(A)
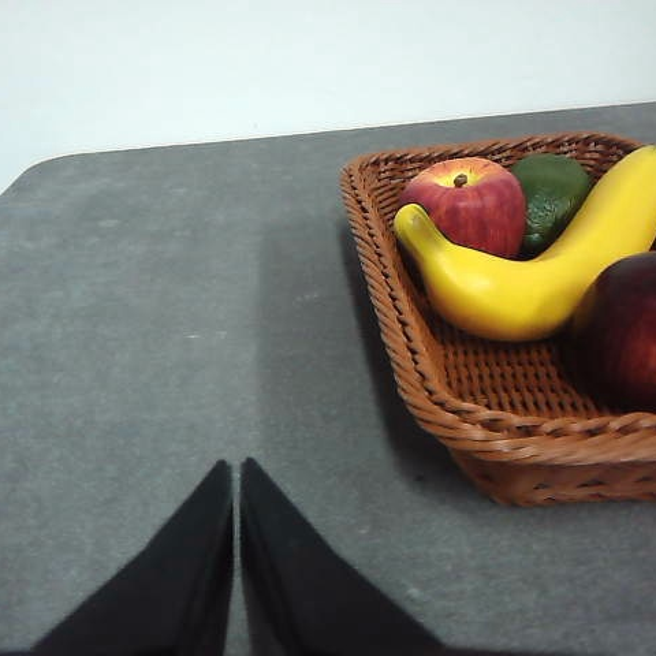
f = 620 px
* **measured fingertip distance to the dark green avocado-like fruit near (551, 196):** 31.8 centimetres
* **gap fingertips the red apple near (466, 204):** 25.2 centimetres
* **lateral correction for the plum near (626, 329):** Right
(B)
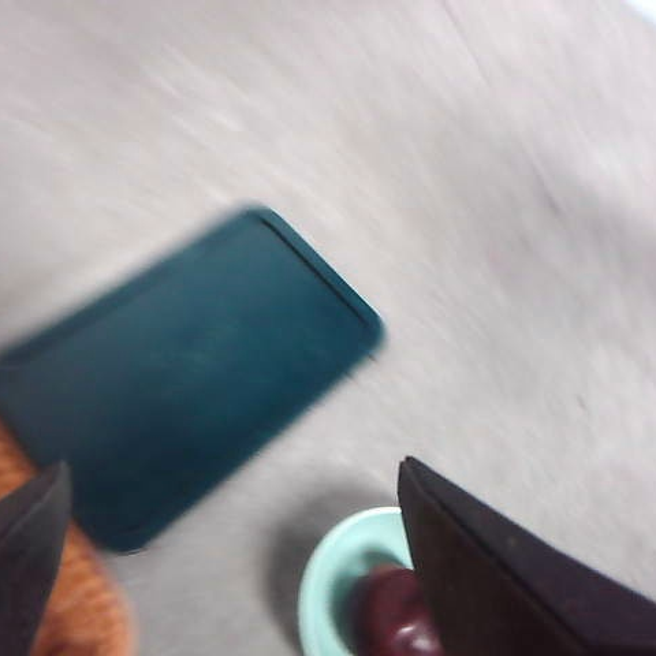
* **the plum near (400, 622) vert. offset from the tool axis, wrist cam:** Down 19.6 centimetres
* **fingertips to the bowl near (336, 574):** 30.6 centimetres
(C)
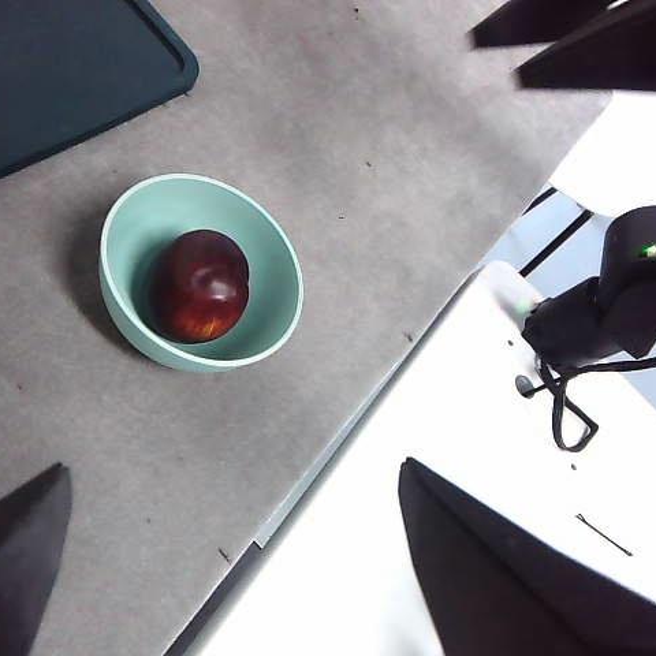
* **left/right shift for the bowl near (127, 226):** Left 6.5 centimetres
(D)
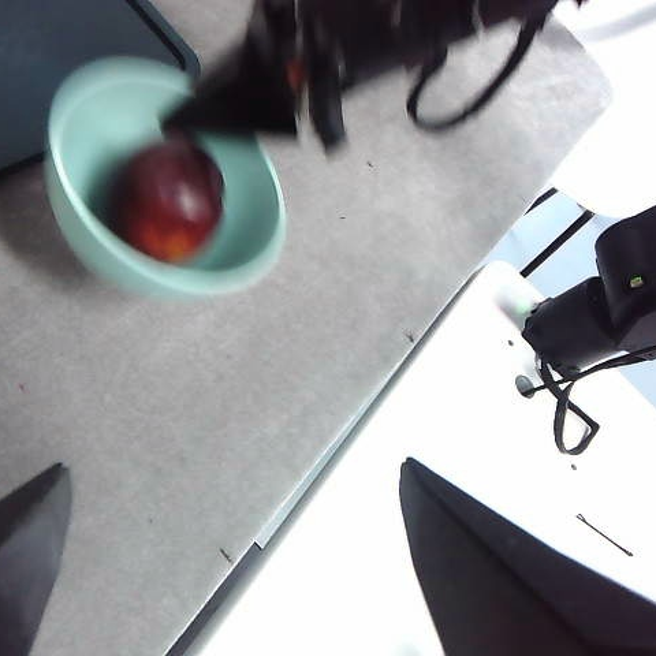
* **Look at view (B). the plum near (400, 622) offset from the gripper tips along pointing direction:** 15.6 centimetres
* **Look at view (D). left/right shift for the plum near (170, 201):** Left 3.6 centimetres
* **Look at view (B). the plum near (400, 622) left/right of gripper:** Right
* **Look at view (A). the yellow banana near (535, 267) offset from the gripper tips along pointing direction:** 18.7 centimetres
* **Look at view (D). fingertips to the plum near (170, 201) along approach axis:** 22.0 centimetres
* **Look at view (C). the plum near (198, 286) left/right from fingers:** Left 2.2 centimetres
